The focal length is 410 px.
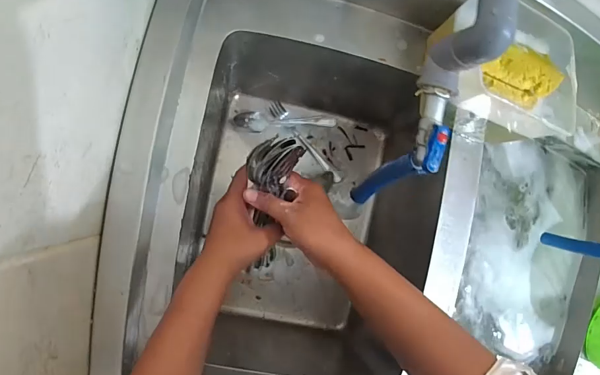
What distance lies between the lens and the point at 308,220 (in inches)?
14.80

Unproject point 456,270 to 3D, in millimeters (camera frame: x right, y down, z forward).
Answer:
(206, 99, 494)

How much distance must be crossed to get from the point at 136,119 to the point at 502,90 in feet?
1.319

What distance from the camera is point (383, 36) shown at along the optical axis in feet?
1.626

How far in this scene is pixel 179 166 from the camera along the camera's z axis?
17.39 inches

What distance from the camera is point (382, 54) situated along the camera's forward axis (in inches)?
19.24

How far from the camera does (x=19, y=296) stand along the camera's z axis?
0.747ft

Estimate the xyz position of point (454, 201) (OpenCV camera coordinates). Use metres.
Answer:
(0.198, 0.011, 0.495)

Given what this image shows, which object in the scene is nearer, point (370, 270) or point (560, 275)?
point (370, 270)

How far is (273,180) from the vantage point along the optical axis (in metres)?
0.414

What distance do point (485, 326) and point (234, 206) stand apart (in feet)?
1.486

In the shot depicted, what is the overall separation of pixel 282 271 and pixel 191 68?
411 mm

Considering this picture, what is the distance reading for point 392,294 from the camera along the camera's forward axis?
341 mm

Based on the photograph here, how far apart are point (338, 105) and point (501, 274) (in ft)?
1.361

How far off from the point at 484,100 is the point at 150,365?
50.1cm

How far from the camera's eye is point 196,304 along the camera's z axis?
352 millimetres

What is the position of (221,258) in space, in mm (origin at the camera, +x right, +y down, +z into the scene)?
(-76, 68, 383)

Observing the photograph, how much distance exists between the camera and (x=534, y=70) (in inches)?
14.92

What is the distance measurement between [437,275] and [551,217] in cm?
29.1
